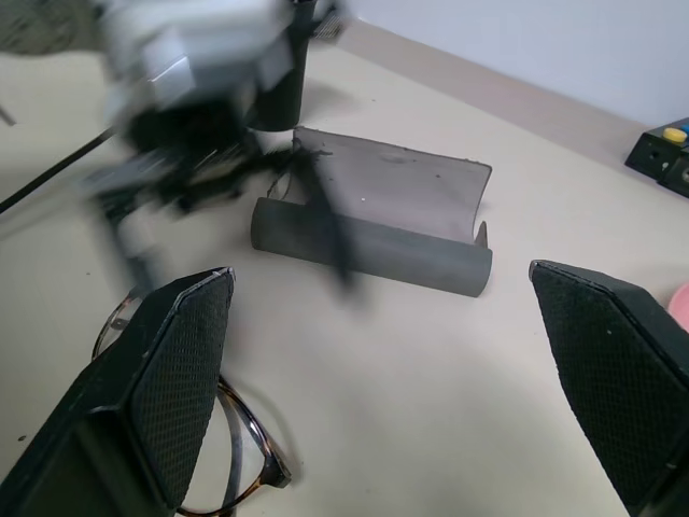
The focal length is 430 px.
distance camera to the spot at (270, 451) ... 0.18 metres.
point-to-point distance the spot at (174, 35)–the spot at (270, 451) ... 0.16 metres.
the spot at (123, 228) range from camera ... 0.18 metres.
